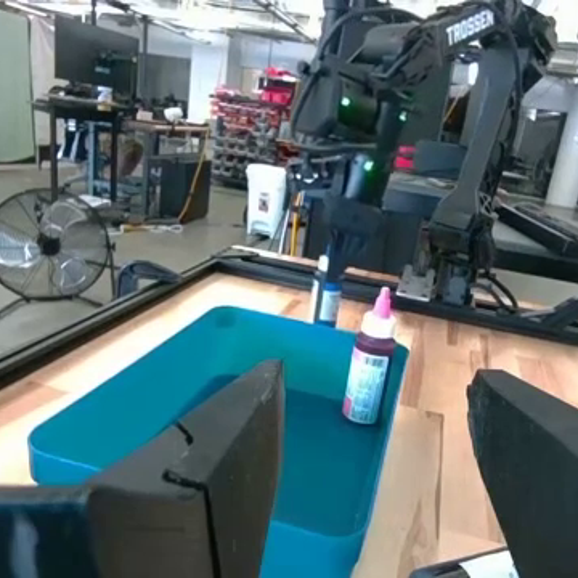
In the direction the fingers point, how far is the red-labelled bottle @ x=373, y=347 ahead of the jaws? Approx. 27.8 cm
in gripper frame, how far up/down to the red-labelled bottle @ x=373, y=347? 12.5 cm down
